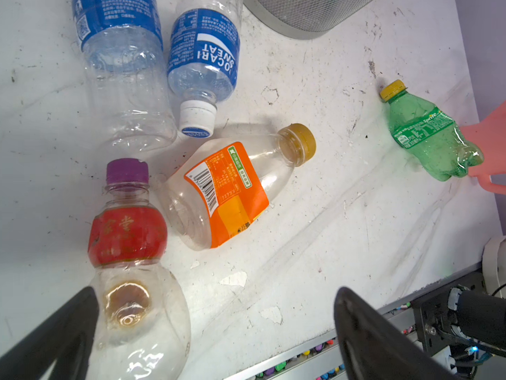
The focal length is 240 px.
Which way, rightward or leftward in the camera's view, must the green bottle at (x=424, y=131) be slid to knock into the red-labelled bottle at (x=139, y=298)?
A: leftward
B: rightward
A
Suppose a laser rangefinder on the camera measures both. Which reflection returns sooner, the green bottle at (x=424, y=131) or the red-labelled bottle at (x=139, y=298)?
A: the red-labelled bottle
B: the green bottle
A
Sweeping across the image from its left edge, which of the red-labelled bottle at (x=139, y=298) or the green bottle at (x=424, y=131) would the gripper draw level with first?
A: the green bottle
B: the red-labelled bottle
B
